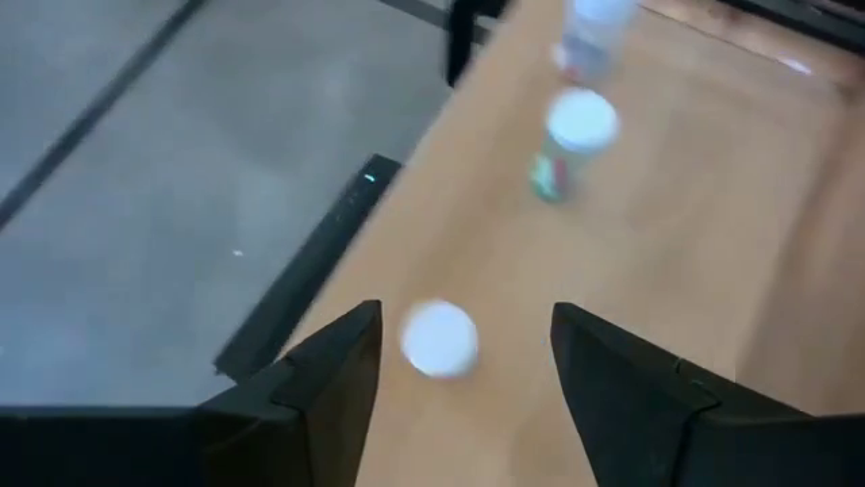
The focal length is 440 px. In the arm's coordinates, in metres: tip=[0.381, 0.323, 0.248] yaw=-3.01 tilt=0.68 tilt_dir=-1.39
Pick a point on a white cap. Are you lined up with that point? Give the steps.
White cap: at (439, 337)
Spot straight below the gripper: (466, 358)
Offset right in the image ~ -0.012 m
Offset up in the image ~ 0.009 m
Image right, in the arm's axes = (cos(yaw), sin(yaw)) = (cos(-3.01), sin(-3.01)) = (-0.991, -0.131)
Image up, in the arm's axes = (-sin(yaw), cos(yaw)) = (0.131, -0.991)
Move = offset right * image right + offset up * image up = -0.012 * (-0.991, -0.131) + 0.009 * (0.131, -0.991) = (0.013, -0.007) m
Target = tip + move = (0.381, 0.323) + (0.013, -0.007) = (0.394, 0.316) m
Length of the move = sqrt(0.013**2 + (-0.007)**2) = 0.015 m
Lined up (within 0.02 m)? 0.015 < 0.02, so yes
